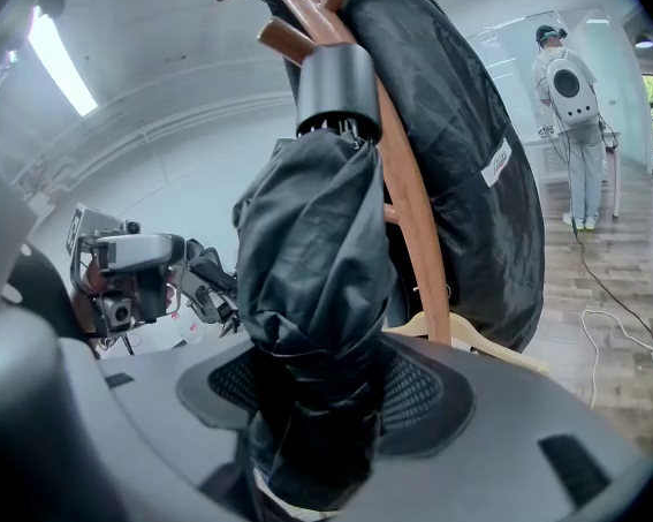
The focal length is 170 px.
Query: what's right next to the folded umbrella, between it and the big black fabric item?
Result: a curved wooden pole
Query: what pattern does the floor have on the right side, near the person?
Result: wood-look planks
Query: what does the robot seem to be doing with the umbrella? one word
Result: hanging
Query: Depth estimate for the umbrella near column 312, row 246, please. Round it.
Result: around 7cm
Query: what is distance between the umbrella near column 312, row 246 and the point at column 189, row 225
Round it.
Result: around 297cm
